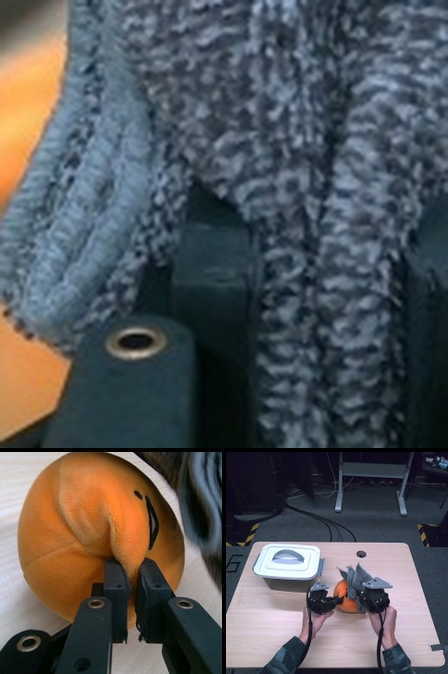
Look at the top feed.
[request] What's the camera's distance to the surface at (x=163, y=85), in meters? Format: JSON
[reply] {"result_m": 0.082}
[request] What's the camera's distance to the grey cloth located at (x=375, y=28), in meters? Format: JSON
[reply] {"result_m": 0.081}
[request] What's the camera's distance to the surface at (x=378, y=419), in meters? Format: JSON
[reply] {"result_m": 0.084}
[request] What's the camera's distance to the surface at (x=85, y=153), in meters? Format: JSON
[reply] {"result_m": 0.095}
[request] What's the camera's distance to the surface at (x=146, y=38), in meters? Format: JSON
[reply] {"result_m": 0.080}
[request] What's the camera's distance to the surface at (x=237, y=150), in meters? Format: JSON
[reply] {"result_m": 0.083}
